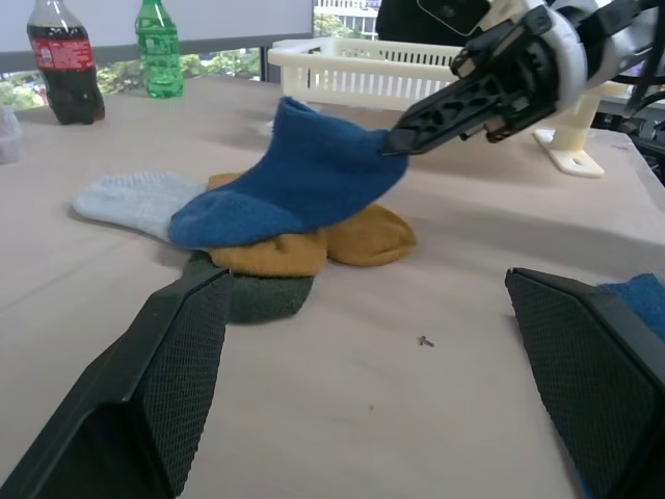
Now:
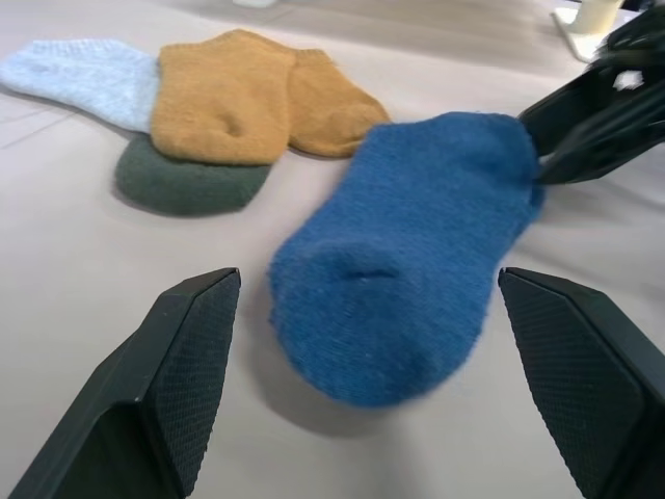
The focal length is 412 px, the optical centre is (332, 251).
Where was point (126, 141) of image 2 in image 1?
[185, 259]
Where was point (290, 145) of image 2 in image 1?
[330, 258]
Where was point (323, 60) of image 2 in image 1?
hidden
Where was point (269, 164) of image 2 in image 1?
[312, 275]
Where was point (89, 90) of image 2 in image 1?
[150, 215]
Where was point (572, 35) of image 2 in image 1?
[552, 151]
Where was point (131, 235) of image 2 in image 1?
hidden
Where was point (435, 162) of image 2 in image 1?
moved
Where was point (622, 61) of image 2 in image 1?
moved
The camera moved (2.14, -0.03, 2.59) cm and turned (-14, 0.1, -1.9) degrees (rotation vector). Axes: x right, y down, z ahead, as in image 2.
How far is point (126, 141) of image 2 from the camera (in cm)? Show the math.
In image 1: (185, 259)
Lens distortion: small
With the camera's turn undone = (185, 259) rotated by (14, -0.1, 1.9) degrees = (182, 152)
Disparity in x = 182 − 126 = 56 px
Pixels from centre = 182 − 332 = -150 px
Depth = (focal length × move right − pixels from centre × move ahead) / disparity = (412 × 2.14 − (-150) × 2.59) / 56 = (881.68 − (-388.5)) / 56 = 1270.18 / 56 = 22.7 cm
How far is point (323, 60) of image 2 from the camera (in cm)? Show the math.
In image 1: hidden, so can't triangulate
Estimated depth ≈ 29.3 cm
